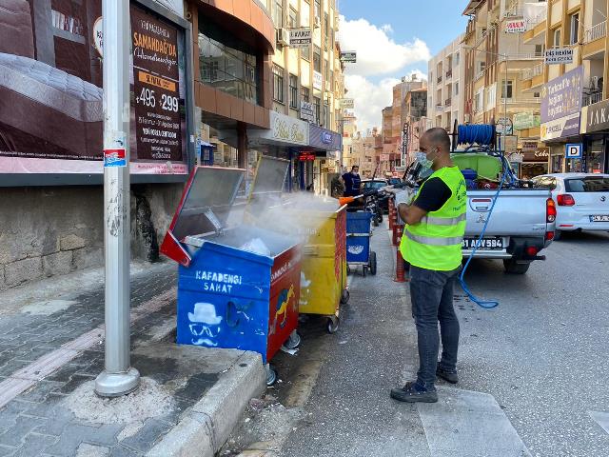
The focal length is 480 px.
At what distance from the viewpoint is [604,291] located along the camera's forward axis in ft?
22.1

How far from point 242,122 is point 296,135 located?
257 inches

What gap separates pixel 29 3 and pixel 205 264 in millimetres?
3674

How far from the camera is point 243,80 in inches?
701

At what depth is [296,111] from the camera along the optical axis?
27.6 m

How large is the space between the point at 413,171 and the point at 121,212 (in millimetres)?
7515

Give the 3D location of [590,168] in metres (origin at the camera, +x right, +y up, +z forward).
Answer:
(13.78, 2.91, 23.16)

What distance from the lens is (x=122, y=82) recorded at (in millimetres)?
2848

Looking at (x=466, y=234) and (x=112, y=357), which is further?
(x=466, y=234)

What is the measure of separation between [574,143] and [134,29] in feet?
76.8

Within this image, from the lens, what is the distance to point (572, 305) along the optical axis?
20.0ft

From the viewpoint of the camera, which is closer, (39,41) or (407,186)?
(39,41)

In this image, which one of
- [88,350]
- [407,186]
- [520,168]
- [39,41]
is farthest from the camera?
[520,168]

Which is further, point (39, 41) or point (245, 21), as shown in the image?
point (245, 21)

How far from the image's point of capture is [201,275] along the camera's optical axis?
3.67 meters

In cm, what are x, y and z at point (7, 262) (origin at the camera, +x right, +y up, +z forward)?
(-325, -37, 525)

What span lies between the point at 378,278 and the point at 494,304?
2120 millimetres

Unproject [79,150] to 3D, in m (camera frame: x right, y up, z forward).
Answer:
(-2.64, 0.91, 5.64)

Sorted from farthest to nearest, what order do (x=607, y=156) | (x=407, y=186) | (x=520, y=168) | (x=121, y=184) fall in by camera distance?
1. (x=520, y=168)
2. (x=607, y=156)
3. (x=407, y=186)
4. (x=121, y=184)

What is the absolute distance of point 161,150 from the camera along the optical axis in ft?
23.6

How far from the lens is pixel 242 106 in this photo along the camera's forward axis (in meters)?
16.8

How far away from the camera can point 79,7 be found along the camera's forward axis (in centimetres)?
572

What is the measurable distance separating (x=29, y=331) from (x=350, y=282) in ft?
14.9
